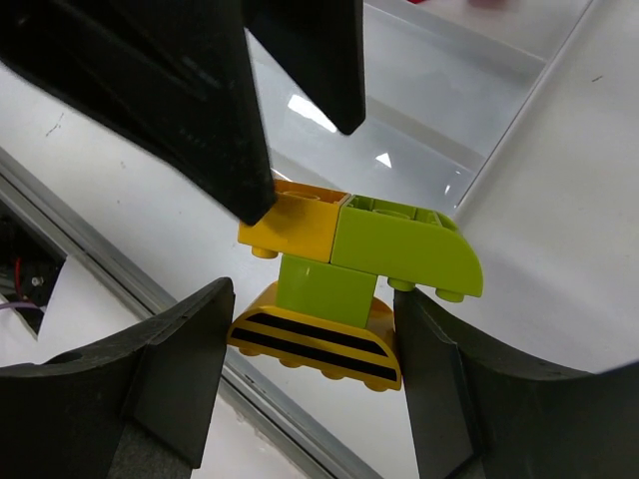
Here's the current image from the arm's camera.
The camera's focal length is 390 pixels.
From this vantage point, how far off is the point at 230,173?
[1] 6.6 centimetres
[2] 10.3 centimetres

[2]

How much further away from here is the point at 353,445 than the point at 97,435?
[1] 12.7 centimetres
[2] 27.0 centimetres
[3] 57.5 centimetres

[2]

Let me know the depth of the point at 139,48.
[1] 8.9 centimetres
[2] 19.6 centimetres
[3] 13.2 centimetres

[1]

From the camera's point of view, which is nearer: the point at 299,149 or the point at 387,377?
[1] the point at 387,377
[2] the point at 299,149

[1]

Report the point-to-point distance between the point at 139,48 and the point at 387,377.
[1] 11.6 centimetres
[2] 8.1 centimetres
[3] 16.8 centimetres

[1]

Measure the point at 97,435 to the point at 620,212, straight line.
[1] 7.9 centimetres
[2] 60.2 centimetres
[3] 15.5 centimetres
[4] 30.6 centimetres

[4]

What is the true 3D distance from the point at 230,173 to the point at 353,445?
[1] 30.6 centimetres
[2] 7.7 centimetres
[3] 3.8 centimetres
[4] 15.3 centimetres

[1]

